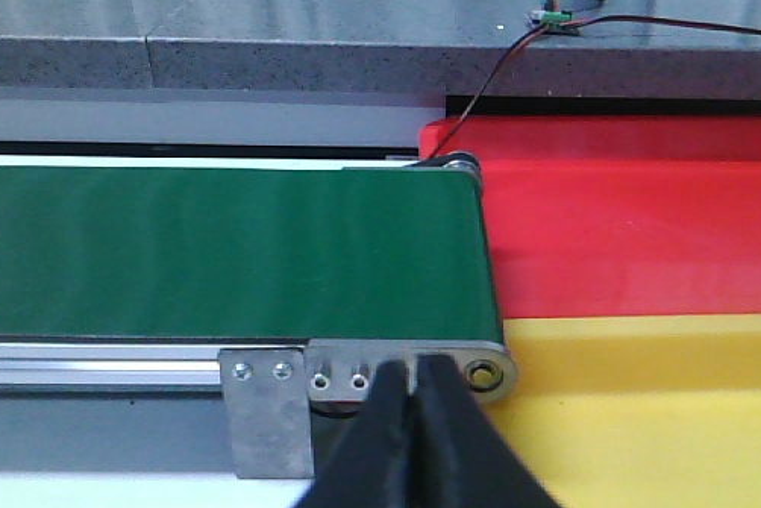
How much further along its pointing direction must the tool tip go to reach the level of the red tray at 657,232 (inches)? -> Around 14.4 in to go.
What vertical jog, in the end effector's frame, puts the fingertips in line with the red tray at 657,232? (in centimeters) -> Move 11.6 cm down.
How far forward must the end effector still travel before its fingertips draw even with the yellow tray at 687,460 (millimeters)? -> 169 mm along the approach axis.
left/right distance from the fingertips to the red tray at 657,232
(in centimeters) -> Looks like 15.9 cm to the right.
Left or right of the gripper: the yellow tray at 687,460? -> From what I can see, right.
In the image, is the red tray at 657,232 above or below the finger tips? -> The red tray at 657,232 appears above the finger tips in the image.
